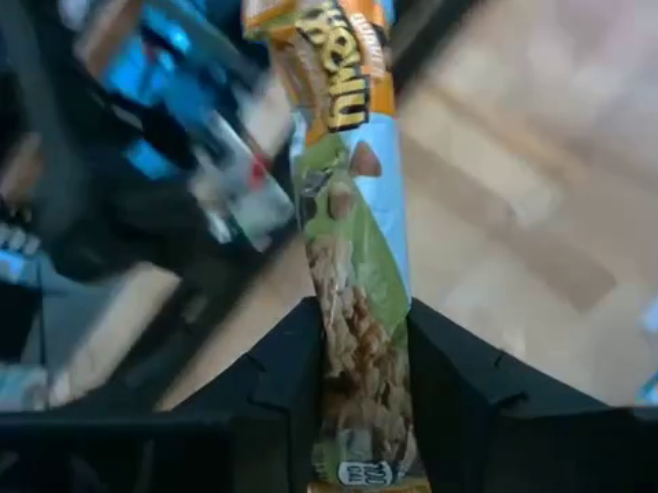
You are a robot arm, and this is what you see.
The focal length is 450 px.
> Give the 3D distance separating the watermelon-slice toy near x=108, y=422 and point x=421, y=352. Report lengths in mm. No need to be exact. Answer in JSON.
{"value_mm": null}
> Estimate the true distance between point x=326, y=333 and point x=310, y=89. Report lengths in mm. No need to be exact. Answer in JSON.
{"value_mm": 48}
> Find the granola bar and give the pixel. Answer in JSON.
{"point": [348, 206]}
